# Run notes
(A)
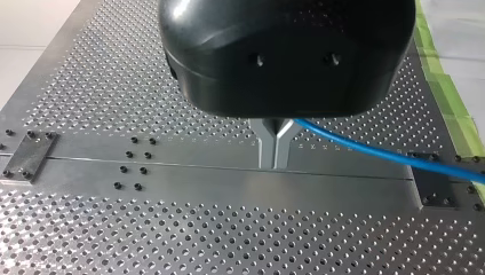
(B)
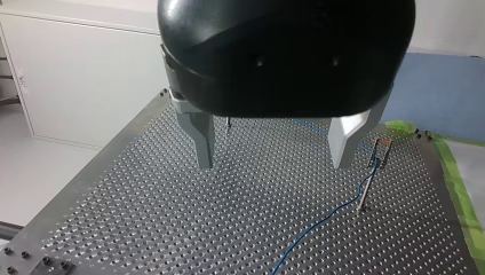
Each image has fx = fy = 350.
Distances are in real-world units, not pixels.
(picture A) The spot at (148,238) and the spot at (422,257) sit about 36.4cm from each other.
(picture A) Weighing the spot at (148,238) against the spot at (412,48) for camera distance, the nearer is the spot at (148,238).
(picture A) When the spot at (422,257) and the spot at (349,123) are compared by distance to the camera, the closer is the spot at (422,257).
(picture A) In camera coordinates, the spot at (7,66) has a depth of 176.1cm.
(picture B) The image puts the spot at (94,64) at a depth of 164.1cm.
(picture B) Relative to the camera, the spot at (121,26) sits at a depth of 152.7cm.
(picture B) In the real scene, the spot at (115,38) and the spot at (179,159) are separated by 100.0cm, point to point.
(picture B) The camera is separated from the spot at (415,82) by 124.3cm.
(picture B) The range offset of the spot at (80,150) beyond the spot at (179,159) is 112.3cm.
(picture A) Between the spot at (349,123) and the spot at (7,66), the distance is 184.4cm.
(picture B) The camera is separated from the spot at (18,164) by 179.7cm.
